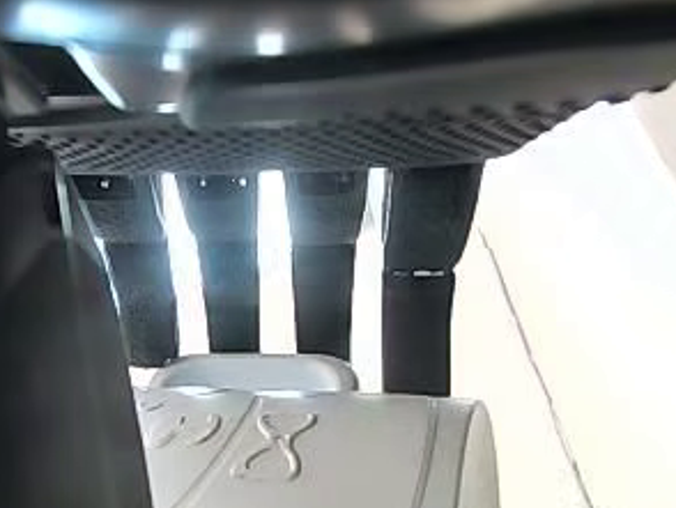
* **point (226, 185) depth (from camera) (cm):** 12
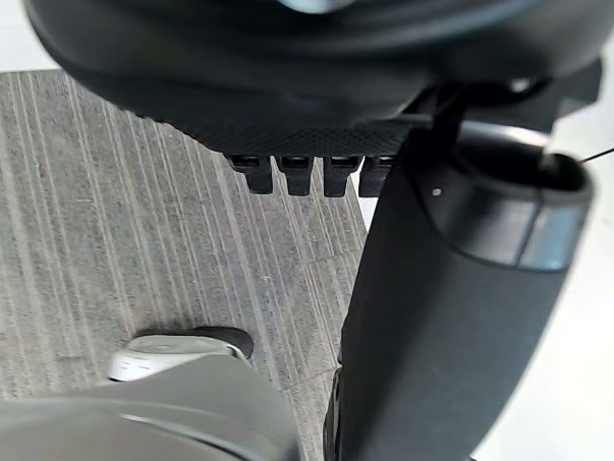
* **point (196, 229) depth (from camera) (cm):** 57
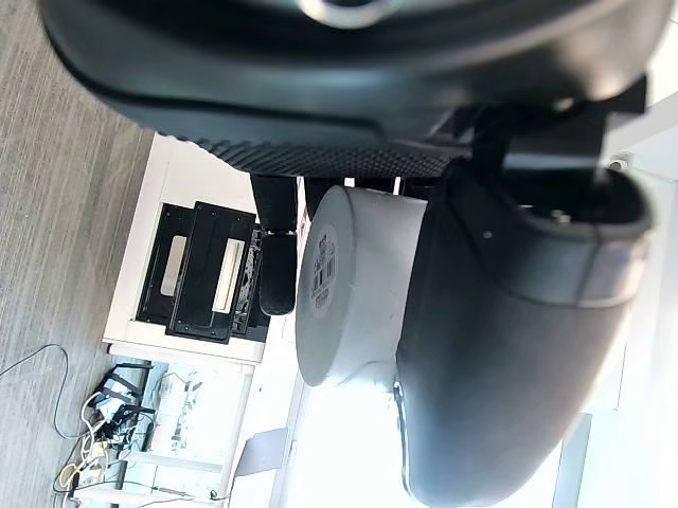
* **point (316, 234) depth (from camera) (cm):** 11
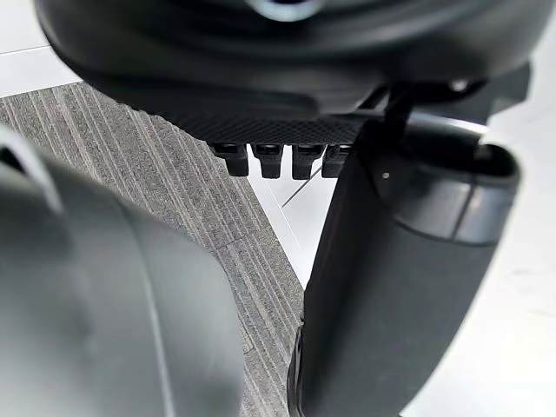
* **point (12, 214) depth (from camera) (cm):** 6
